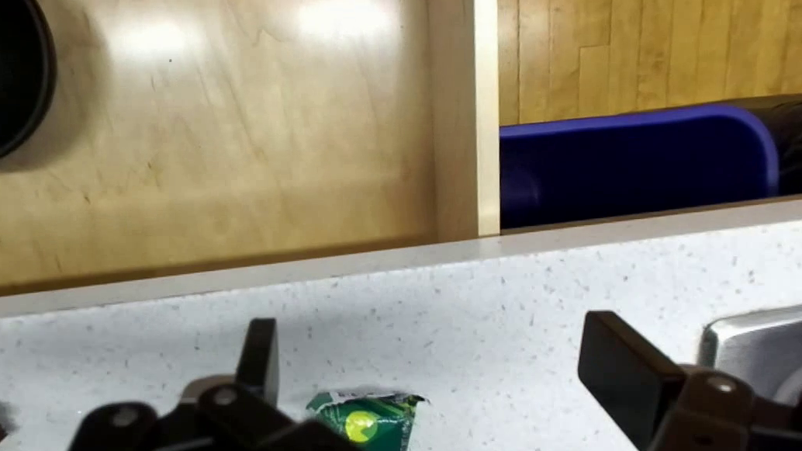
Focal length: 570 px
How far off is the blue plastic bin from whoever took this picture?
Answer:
64 cm
